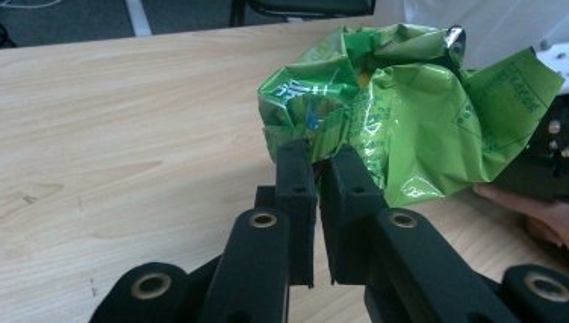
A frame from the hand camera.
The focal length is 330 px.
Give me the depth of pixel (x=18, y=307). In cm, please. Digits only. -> 18.9
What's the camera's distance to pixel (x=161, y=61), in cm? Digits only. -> 36.0
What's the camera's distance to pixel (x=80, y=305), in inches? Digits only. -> 7.7
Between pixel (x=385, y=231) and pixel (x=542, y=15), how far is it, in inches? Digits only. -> 8.6
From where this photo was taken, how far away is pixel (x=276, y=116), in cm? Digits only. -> 11.6
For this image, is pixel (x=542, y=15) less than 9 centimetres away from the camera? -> nope
